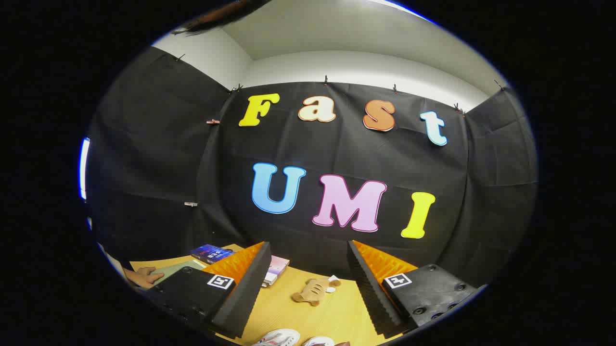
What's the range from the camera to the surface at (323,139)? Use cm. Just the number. 86.8
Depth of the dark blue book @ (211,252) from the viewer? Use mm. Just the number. 601
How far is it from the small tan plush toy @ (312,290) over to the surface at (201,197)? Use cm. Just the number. 102.1
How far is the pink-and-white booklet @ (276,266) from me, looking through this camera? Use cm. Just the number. 59.5
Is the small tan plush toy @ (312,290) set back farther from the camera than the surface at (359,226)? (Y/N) N.
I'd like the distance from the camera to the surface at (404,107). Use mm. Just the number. 772
